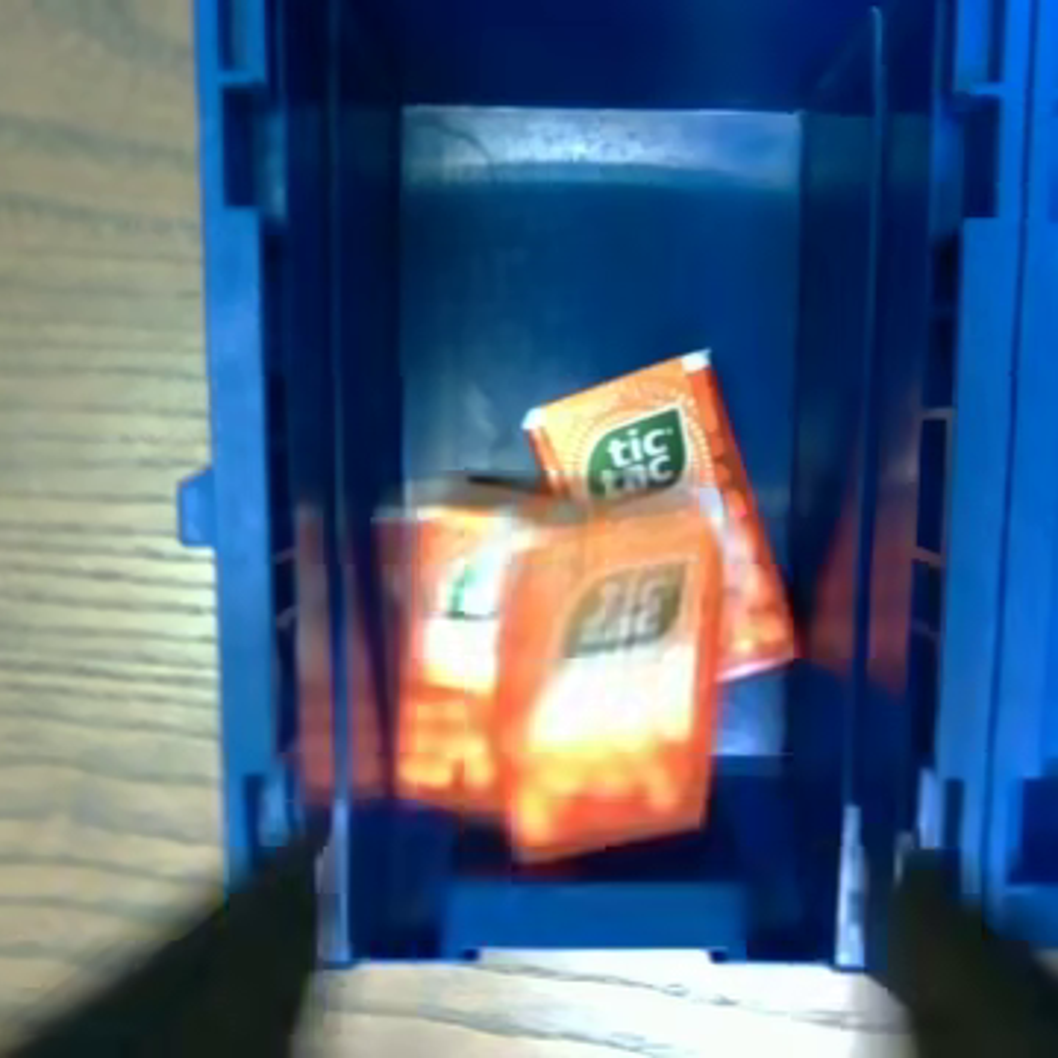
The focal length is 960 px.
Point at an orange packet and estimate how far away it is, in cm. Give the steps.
Position in the image: (615, 603)
Edge pixels: (611, 506), (611, 844)
Size in pixels = 844 − 506 = 338 px
Actual size ≈ 5.6 cm
Distance = focal length × actual size / size in pixels = 960 × 5.6 / 338 = 15.9 cm
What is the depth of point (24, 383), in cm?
19.3
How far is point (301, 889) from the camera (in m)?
0.081
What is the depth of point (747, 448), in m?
0.194
